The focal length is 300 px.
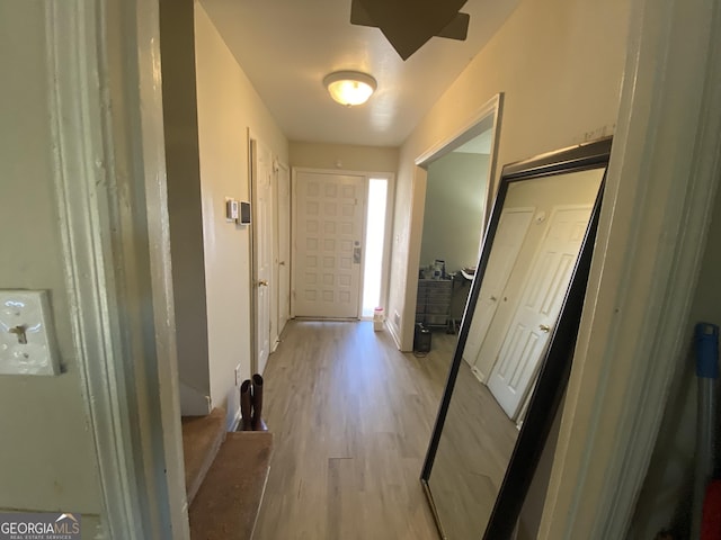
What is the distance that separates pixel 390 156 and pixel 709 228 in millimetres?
3866

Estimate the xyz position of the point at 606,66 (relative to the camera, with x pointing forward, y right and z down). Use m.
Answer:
(0.85, 0.70, -0.58)

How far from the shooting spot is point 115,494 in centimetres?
47

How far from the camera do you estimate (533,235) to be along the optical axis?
1224 mm

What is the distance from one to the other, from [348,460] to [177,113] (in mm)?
2121

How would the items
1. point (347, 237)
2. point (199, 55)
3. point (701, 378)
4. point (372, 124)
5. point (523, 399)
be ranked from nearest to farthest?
point (701, 378) < point (523, 399) < point (199, 55) < point (372, 124) < point (347, 237)

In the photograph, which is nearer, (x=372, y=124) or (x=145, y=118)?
(x=145, y=118)

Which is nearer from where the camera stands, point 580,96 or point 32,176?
point 32,176

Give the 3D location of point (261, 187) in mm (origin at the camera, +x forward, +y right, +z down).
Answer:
(2523, -831, -698)

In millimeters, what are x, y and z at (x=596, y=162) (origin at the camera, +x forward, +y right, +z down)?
(863, 680, -310)

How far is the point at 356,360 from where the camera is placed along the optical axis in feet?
10.3

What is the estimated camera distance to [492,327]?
1.39 m

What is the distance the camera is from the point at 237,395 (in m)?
2.07

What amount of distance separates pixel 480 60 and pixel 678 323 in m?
1.73

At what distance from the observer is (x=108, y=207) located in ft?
1.33

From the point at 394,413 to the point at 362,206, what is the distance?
2681 mm

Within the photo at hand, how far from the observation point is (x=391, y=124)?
3.06 meters

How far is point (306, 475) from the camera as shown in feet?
5.75

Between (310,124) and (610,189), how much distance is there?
3.16m

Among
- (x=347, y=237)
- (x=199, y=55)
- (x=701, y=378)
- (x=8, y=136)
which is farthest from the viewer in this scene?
(x=347, y=237)

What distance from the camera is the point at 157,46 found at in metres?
0.45

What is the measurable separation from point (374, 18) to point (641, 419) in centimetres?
149
